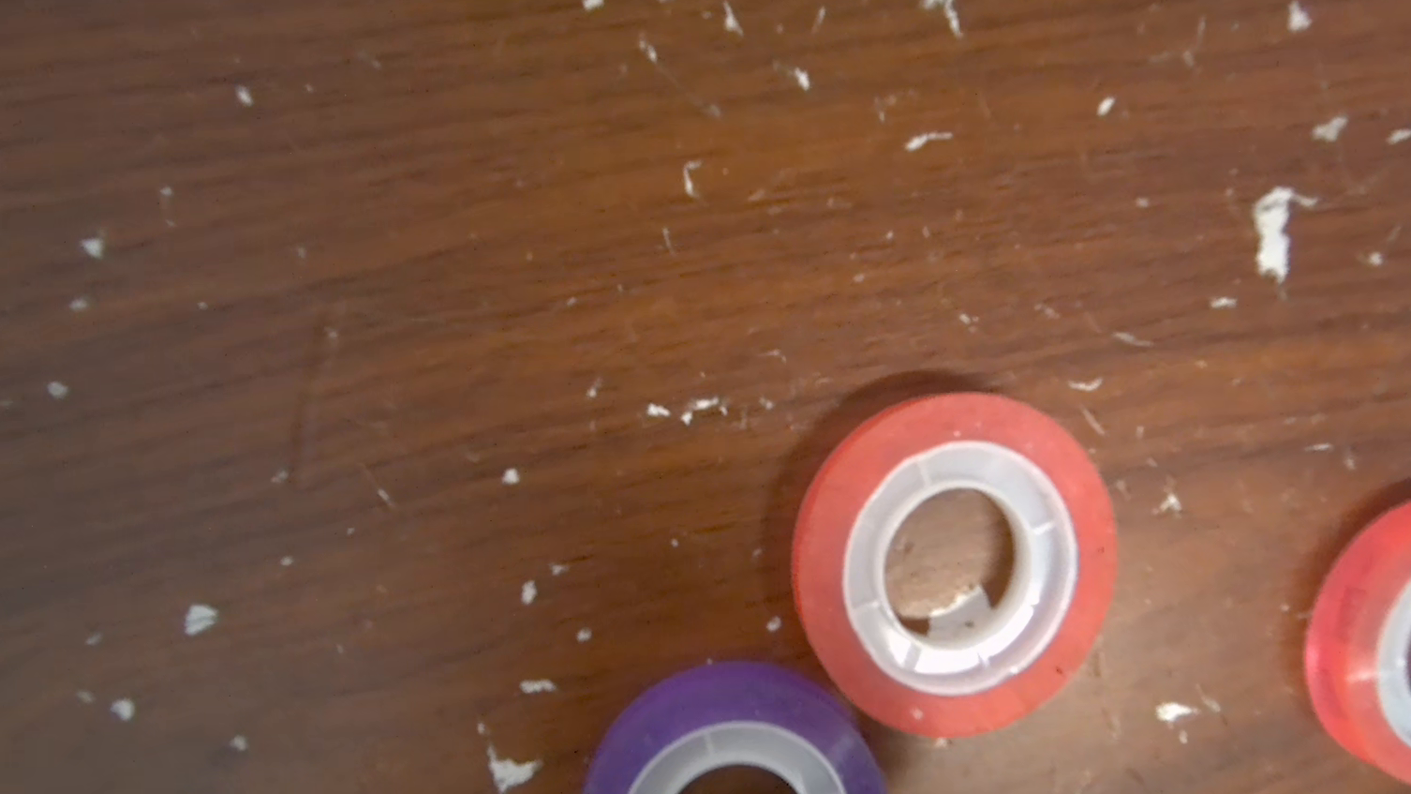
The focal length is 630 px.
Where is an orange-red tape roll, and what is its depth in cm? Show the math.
Position in the image: (946, 685)
Edges: (954, 394), (954, 736)
Apparent size = 736 − 394 = 342 px
Real size ≈ 5.4 cm
Distance = focal length × real size / apparent size = 630 × 5.4 / 342 = 9.9 cm
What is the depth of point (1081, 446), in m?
0.111
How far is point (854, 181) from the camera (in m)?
0.101
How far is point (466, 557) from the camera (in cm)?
10.0
